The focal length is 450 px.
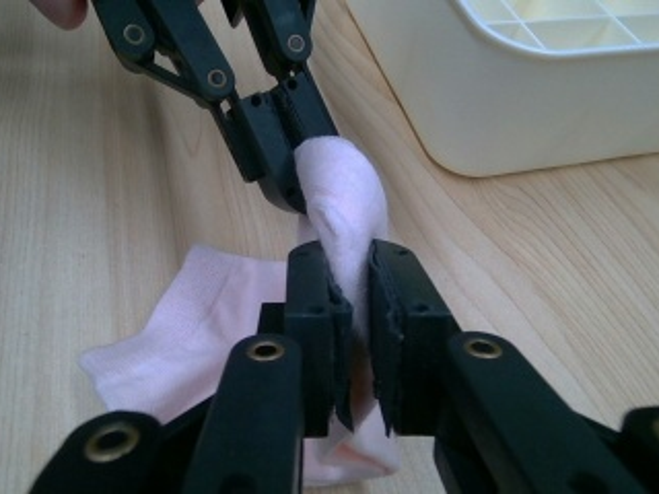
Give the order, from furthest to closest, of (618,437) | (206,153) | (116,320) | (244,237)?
(206,153) → (244,237) → (116,320) → (618,437)

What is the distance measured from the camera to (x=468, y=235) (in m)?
0.214

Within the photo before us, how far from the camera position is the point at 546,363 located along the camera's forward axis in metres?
0.184

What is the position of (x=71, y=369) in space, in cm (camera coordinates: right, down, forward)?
(-9.3, 4.4, 15.7)

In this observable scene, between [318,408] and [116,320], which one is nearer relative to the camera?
[318,408]

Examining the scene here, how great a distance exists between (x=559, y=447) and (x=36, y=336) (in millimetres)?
175

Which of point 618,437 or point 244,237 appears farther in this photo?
point 244,237

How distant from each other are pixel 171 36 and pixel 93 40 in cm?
17.8

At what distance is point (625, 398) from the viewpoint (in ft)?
0.590

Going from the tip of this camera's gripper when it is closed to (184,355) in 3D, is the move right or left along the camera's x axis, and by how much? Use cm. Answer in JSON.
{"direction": "left", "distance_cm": 5.8}

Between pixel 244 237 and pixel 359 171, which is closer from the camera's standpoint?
pixel 359 171

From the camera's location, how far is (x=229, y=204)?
0.206 meters

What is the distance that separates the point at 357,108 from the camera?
0.255 m

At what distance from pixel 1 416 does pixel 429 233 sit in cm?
18.3

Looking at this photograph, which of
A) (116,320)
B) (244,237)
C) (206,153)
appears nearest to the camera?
(116,320)

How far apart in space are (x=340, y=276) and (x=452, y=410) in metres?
0.034

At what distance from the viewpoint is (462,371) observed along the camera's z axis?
6.4 cm

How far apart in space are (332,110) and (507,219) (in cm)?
11.0

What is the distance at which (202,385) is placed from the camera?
0.523ft

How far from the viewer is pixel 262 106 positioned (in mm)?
134

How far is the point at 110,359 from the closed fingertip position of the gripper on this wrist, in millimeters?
103

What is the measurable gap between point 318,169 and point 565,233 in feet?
0.572

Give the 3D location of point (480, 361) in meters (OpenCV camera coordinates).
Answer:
(0.022, 0.017, 0.066)

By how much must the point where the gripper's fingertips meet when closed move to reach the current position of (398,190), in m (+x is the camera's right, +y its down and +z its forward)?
(0.030, -0.035, 0.112)

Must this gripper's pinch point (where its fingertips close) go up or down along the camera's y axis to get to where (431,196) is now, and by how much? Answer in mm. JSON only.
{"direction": "up", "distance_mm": 32}

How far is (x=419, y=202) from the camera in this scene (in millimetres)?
222

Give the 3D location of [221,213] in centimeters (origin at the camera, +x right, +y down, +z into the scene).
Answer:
(-5.0, -1.6, 20.3)
